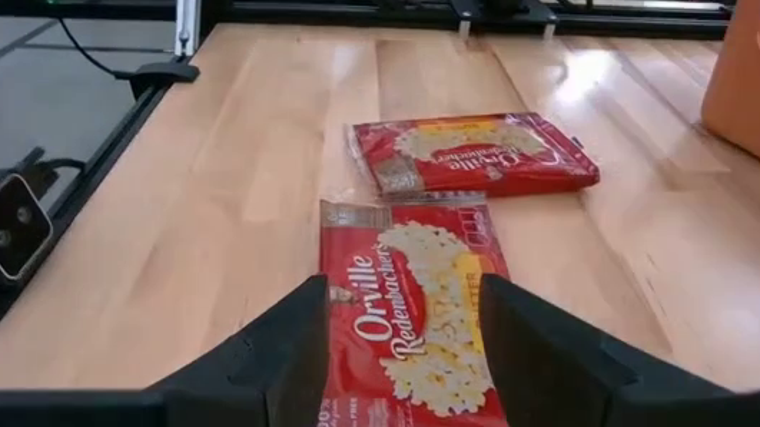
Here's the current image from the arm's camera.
Query: from the fingertips, is the red popcorn bag near [498, 154] under 6.6 in away
True or false?
Result: false
